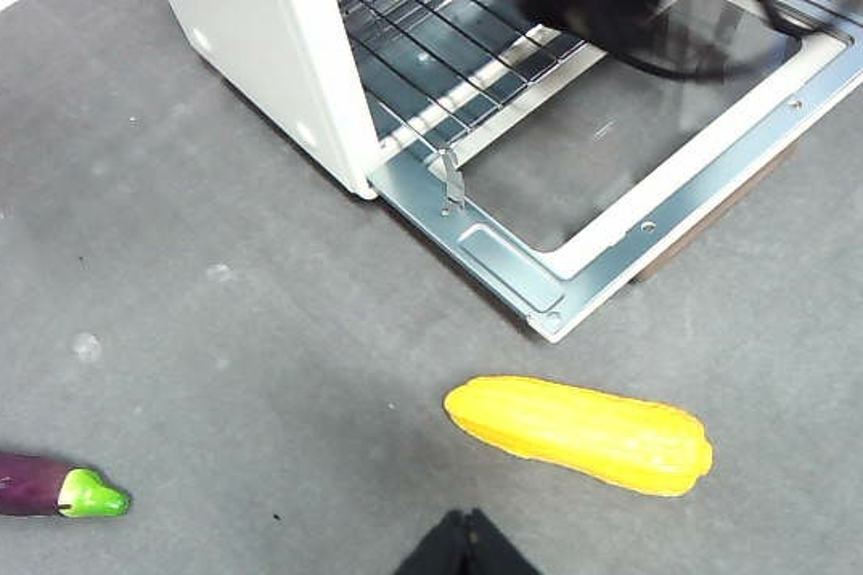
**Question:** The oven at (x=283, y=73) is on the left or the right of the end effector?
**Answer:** From what I can see, left.

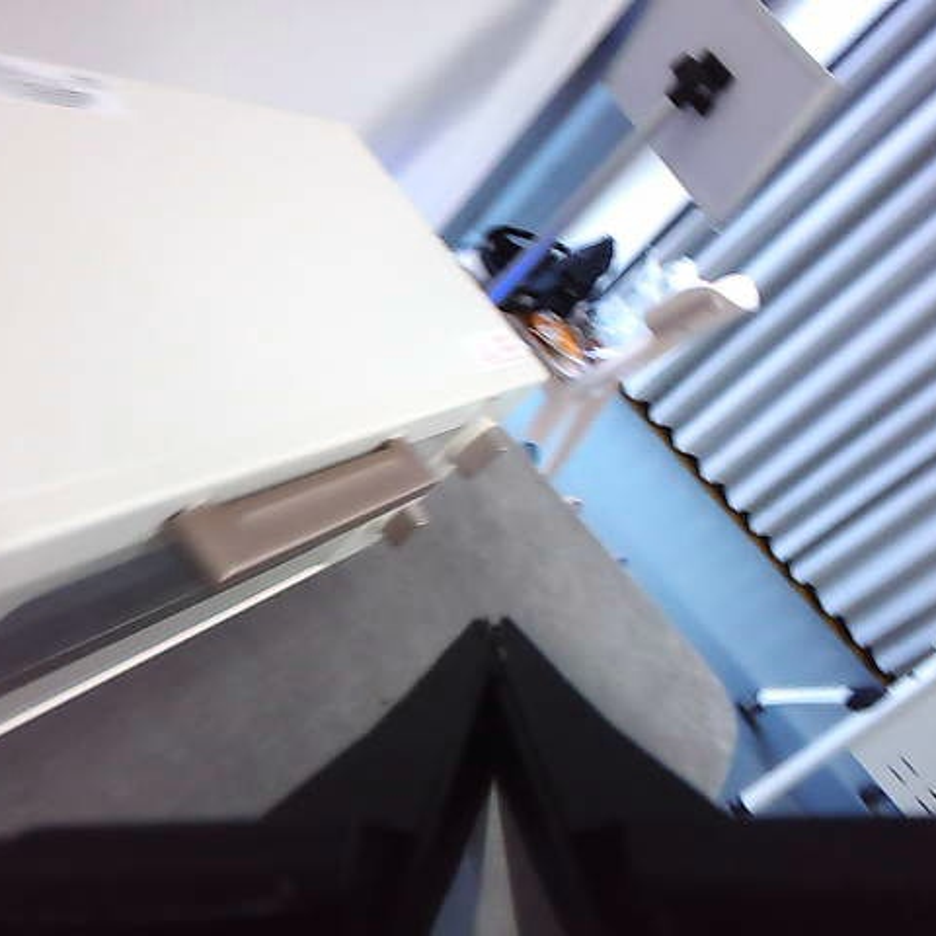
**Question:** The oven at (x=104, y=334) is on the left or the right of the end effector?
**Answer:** From what I can see, left.

